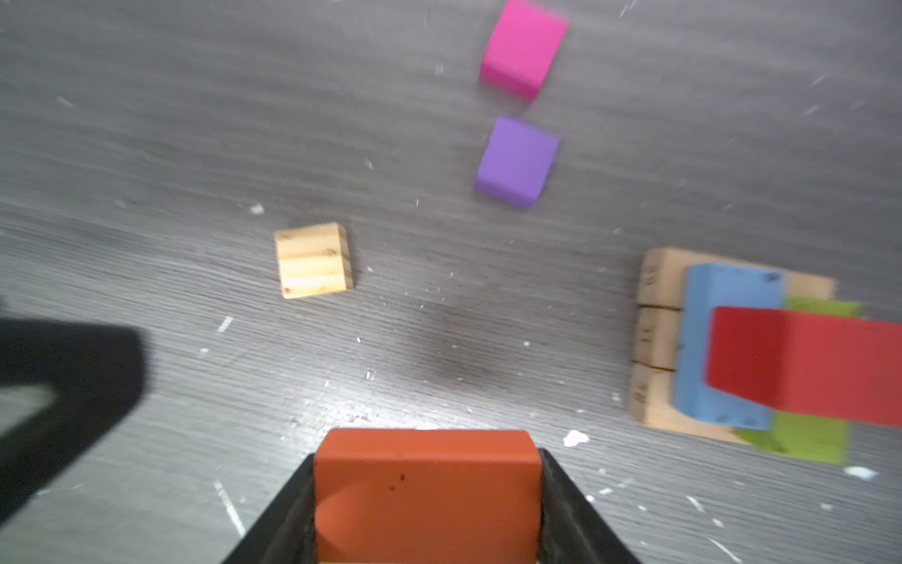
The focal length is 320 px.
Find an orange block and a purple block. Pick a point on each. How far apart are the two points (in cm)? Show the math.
Orange block: at (421, 496), depth ≈ 8.0 cm
Purple block: at (521, 149), depth ≈ 14.2 cm
Gap in the image plane ≈ 11.5 cm
Depth gap = 14.2 − 8.0 = 6.2 cm
Straight-line distance = √(gap in the image plane² + depth gap²) = √(11.5² + 6.2²) = 13.1 cm
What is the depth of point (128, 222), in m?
0.164
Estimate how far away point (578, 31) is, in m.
0.157
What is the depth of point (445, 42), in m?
0.159
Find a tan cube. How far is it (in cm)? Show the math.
Location: (311, 249)
Opposite edges: (279, 266), (349, 255)
Span in pixels = √((349 − 279)² + (266 − 255)²) = 71 px
Physical span ≈ 3.2 cm
Distance from the camera = focal length × physical span / span in pixels = 320 × 3.2 / 71 = 14.4 cm
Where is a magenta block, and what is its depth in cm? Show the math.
Location: (531, 30)
Opposite edges: (492, 34), (552, 61)
Span in pixels = √((552 − 492)² + (61 − 34)²) = 66 px
Physical span ≈ 2.9 cm
Distance from the camera = focal length × physical span / span in pixels = 320 × 2.9 / 66 = 14.1 cm
